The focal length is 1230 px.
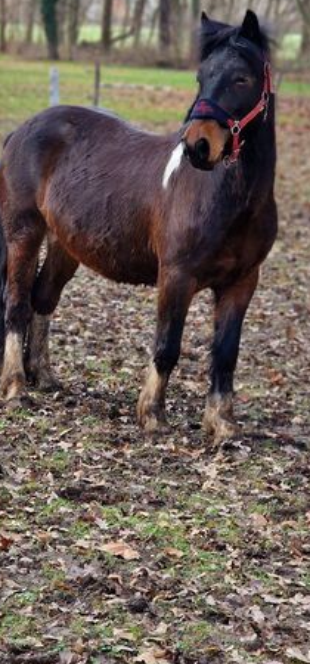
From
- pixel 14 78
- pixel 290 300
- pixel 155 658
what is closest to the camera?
pixel 155 658

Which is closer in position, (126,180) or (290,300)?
(126,180)

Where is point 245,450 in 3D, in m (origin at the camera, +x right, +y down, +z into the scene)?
(0.47, 0.62, 6.44)

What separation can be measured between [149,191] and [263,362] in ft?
7.81

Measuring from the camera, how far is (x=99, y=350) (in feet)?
27.4

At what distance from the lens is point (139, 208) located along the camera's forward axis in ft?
21.4

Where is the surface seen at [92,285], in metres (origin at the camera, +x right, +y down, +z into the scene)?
(-0.54, -0.40, 10.64)

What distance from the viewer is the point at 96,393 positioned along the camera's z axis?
7292 mm

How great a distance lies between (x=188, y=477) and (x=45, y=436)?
85cm

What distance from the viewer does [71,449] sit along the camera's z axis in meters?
6.27

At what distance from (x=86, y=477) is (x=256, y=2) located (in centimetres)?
5408

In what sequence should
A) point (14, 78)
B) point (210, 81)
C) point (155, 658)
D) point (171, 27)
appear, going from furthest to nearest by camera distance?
point (171, 27), point (14, 78), point (210, 81), point (155, 658)

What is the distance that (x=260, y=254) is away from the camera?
626cm

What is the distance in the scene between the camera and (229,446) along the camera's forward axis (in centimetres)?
645

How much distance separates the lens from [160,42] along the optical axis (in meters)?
48.9

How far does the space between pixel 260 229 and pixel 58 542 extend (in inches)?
76.6

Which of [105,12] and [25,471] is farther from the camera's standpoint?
[105,12]

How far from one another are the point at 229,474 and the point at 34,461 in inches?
38.0

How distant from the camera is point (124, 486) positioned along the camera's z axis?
19.3 feet

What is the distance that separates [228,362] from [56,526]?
1592 millimetres

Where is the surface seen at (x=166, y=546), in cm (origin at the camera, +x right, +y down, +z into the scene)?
(5, 90, 522)

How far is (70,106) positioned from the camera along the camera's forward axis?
706 cm

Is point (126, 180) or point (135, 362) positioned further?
point (135, 362)
